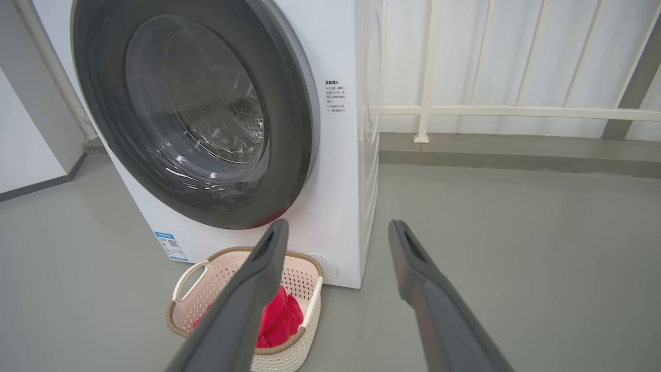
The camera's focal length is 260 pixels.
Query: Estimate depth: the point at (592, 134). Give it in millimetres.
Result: Approximately 1123 millimetres
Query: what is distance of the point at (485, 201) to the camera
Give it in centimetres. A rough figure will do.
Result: Approximately 87 centimetres
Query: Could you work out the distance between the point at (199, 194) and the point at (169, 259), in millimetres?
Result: Approximately 400 millimetres
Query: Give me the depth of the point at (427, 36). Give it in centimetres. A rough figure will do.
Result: Approximately 100 centimetres
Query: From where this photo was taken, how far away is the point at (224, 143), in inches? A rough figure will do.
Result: Approximately 21 inches
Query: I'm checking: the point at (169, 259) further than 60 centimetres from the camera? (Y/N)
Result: Y
